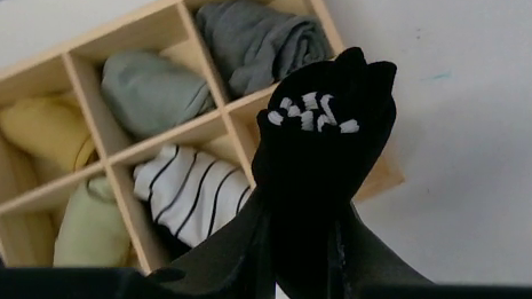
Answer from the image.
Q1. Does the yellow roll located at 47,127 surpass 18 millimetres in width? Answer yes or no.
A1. yes

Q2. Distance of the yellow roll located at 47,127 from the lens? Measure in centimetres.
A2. I'd estimate 28.1 centimetres.

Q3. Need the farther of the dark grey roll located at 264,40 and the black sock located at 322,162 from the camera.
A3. The dark grey roll, I'd say.

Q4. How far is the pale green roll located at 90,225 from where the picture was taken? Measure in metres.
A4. 0.261 metres, roughly.

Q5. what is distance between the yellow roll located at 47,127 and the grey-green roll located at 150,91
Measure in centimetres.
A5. About 7.0 centimetres, straight-line.

